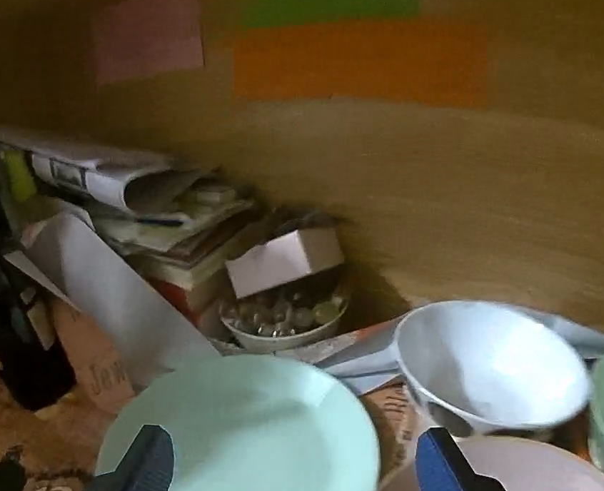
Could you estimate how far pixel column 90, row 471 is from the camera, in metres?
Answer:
I'd estimate 0.256 m.
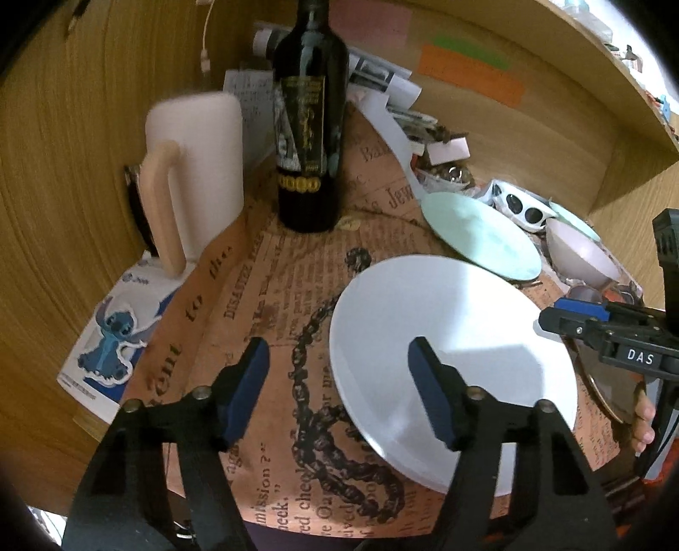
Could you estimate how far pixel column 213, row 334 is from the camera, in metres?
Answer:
I'd estimate 0.169 m.
